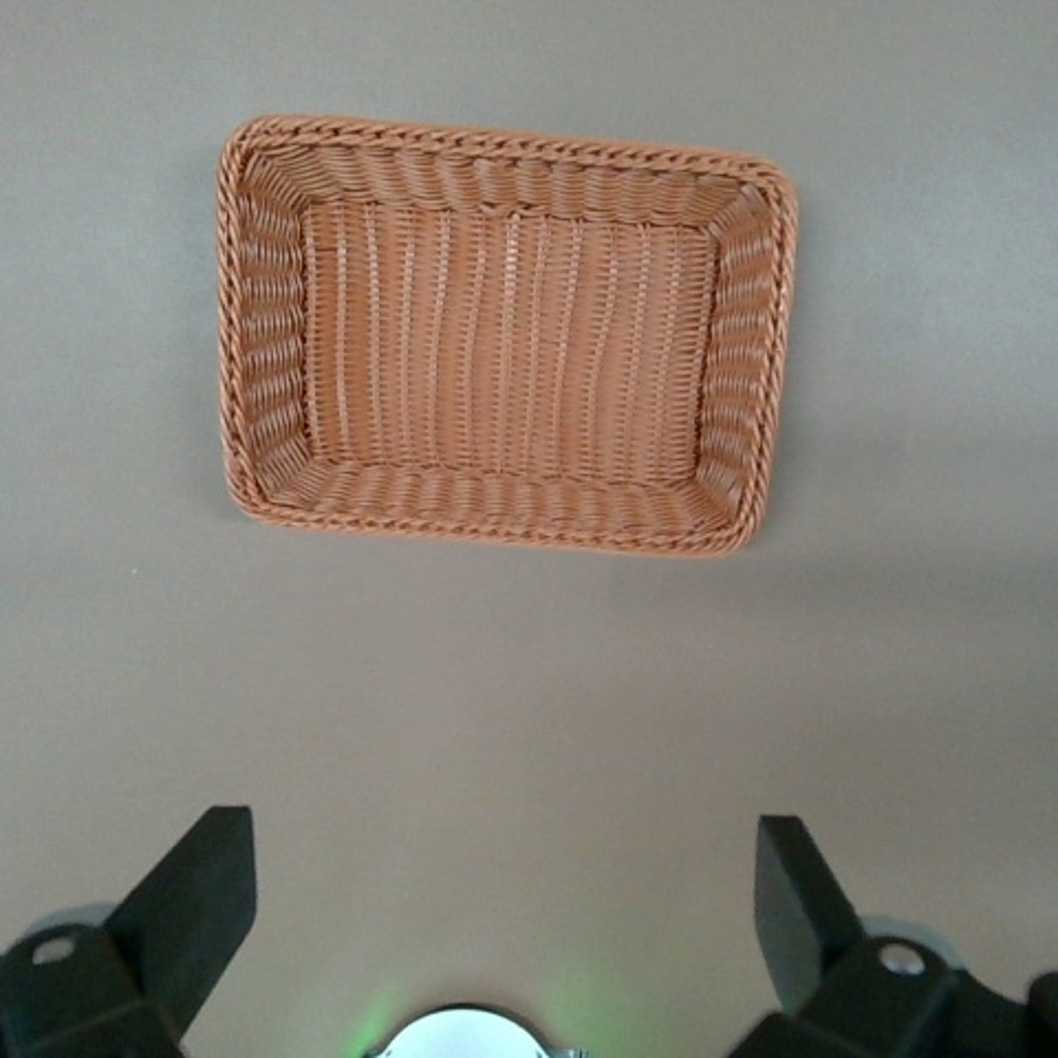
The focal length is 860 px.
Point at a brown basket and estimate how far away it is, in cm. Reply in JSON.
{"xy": [497, 336], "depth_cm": 57.5}
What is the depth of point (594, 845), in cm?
67.1
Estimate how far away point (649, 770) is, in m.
0.657
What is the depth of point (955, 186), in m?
0.562
